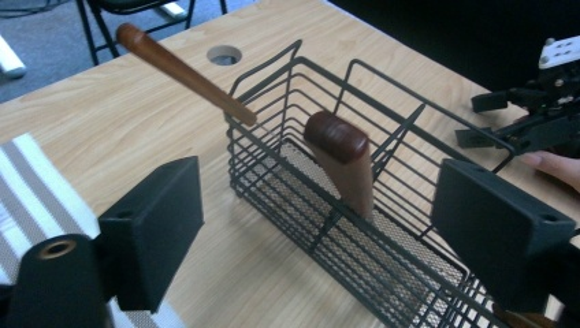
Q: Figure out whether the spot at (132, 90) or the spot at (80, 226) is nearer the camera.
A: spot at (80, 226)
Q: If I'm looking through this camera, how far away is the spot at (111, 118)? Answer in cm. Leave out the unit.
A: 33.6
Q: Can you tell if the spot at (534, 141) is more than 20 cm away from the camera?
A: Yes
Q: Give the depth of the spot at (322, 283) relative to the camera. Answer in cm. Leave out the unit.
A: 25.6
Q: Tell which is farther away: the spot at (456, 219) or the spot at (231, 230).
A: spot at (231, 230)
Q: What's the 3D distance the spot at (456, 219) to the spot at (111, 118)? Answer in cm. Leave out the unit.
A: 36.1
